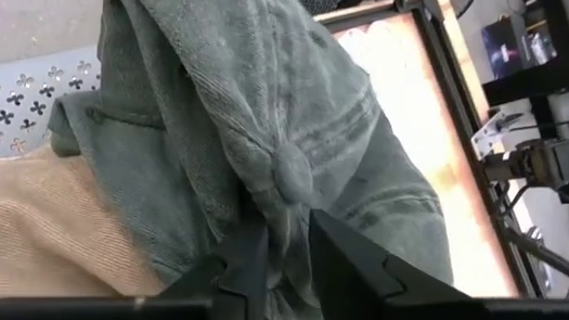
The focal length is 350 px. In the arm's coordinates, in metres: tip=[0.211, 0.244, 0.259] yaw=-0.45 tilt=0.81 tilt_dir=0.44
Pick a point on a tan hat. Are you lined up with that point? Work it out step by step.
Tan hat: pixel (2, 231)
Where the gripper would land, going straight down: (286, 221)
Offset right in the picture ≈ -0.074 m
Offset up in the picture ≈ -0.003 m
Picture right, in the arm's axes = (cos(yaw), sin(yaw)) = (cos(-0.45), sin(-0.45)) = (0.900, -0.435)
Picture up, in the arm's axes = (-sin(yaw), cos(yaw)) = (0.435, 0.900)
Move = offset right · picture right + offset up · picture up = -0.074 · (0.900, -0.435) + (-0.003) · (0.435, 0.900) = (-0.068, 0.029) m
Target = tip + move = (0.211, 0.244) + (-0.068, 0.029) = (0.143, 0.273) m
Length of the move = √((-0.068)² + 0.029²) = 0.074 m
Lined up (within 0.02 m)? 0.074 ≥ 0.02, so no
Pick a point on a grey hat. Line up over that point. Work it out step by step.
Grey hat: pixel (262, 102)
Where the gripper would land, going straight down: (286, 221)
Offset right in the picture ≈ -0.012 m
Offset up in the picture ≈ 0.034 m
Picture right, in the arm's axes = (cos(yaw), sin(yaw)) = (cos(-0.45), sin(-0.45)) = (0.900, -0.435)
Picture up, in the arm's axes = (-sin(yaw), cos(yaw)) = (0.435, 0.900)
Move = offset right · picture right + offset up · picture up = -0.012 · (0.900, -0.435) + 0.034 · (0.435, 0.900) = (0.004, 0.036) m
Target = tip + move = (0.211, 0.244) + (0.004, 0.036) = (0.215, 0.280) m
Length of the move = √(0.004² + 0.036²) = 0.036 m
Already lined up (within 0.02 m)? 0.036 ≥ 0.02, so no
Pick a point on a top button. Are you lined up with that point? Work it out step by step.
Top button: pixel (291, 173)
Where the gripper would land, going straight down: (286, 221)
Offset right in the picture ≈ -0.004 m
Offset up in the picture ≈ 0.013 m
Picture right, in the arm's axes = (cos(yaw), sin(yaw)) = (cos(-0.45), sin(-0.45)) = (0.900, -0.435)
Picture up, in the arm's axes = (-sin(yaw), cos(yaw)) = (0.435, 0.900)
Move = offset right · picture right + offset up · picture up = -0.004 · (0.900, -0.435) + 0.013 · (0.435, 0.900) = (0.002, 0.013) m
Target = tip + move = (0.211, 0.244) + (0.002, 0.013) = (0.213, 0.257) m
Length of the move = √(0.002² + 0.013²) = 0.013 m
Lined up (within 0.02 m)? 0.013 < 0.02, so yes
